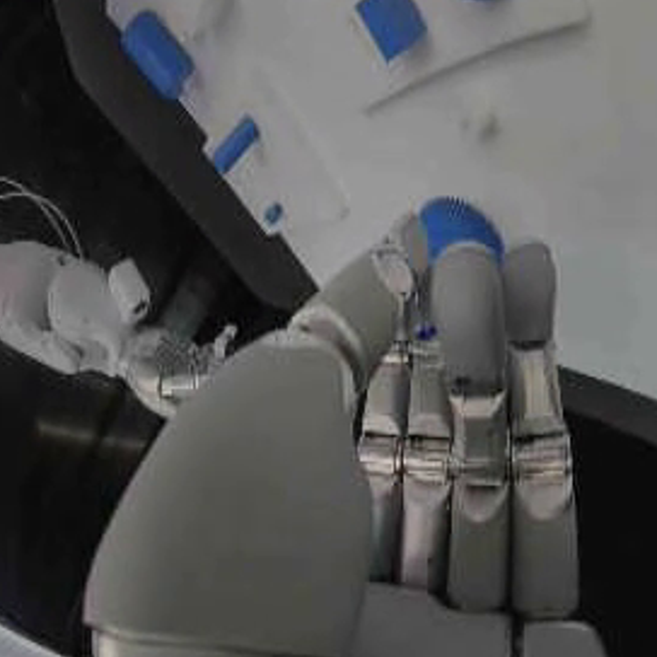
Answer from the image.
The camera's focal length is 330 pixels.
In terms of depth, which comes first from the camera: pixel column 293, row 131 or pixel column 315, row 49? Answer in a sentence.
=> Pixel column 315, row 49 is closest.
For this image, determine the depth of pixel column 472, row 112. Use millimeters. Tell me briefly.
=> Maybe 121mm.
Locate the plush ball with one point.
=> I can't tell, because I don't see any plush ball.
Is the gear less than 100mm away from where the picture was taken? Reply YES or NO.
=> NO
